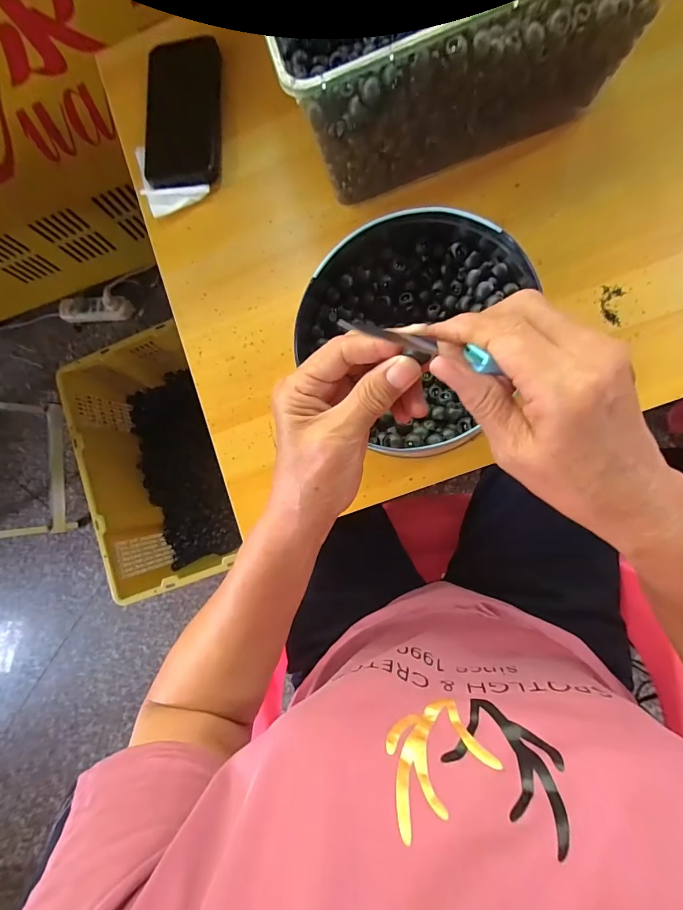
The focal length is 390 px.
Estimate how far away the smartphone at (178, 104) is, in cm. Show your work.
Opposite edges: (185, 38), (184, 187)
Physical size across the view: about 16.1 cm
Size in pixels = sqrt((185 - 184)^2 + (187 - 38)^2) = 149 px
Distance from the camera = focal length * physical size / size in pixels = 390 * 16.1 / 149 = 42.1 cm
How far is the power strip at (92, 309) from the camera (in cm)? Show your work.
Opposite edges: (58, 311), (134, 307)
Physical size across the view: about 20.0 cm
Size in pixels = sqrt((134 - 58)^2 + (311 - 307)^2) = 76 px
Distance from the camera = focal length * physical size / size in pixels = 390 * 20.0 / 76 = 102.6 cm
